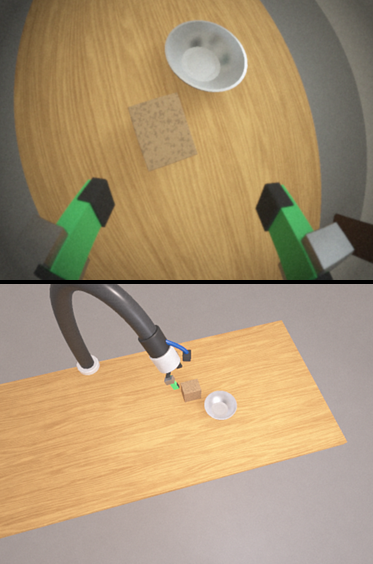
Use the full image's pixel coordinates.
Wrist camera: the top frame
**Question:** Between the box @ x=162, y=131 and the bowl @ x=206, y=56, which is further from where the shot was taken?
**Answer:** the bowl

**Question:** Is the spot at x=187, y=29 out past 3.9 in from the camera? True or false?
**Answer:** true

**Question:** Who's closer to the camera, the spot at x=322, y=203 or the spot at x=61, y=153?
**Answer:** the spot at x=61, y=153

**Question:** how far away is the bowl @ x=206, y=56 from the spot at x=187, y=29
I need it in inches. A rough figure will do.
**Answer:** 2 in

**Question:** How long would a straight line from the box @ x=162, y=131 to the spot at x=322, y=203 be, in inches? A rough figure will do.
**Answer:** 101 in

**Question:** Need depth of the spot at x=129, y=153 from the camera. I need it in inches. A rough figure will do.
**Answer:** 8 in

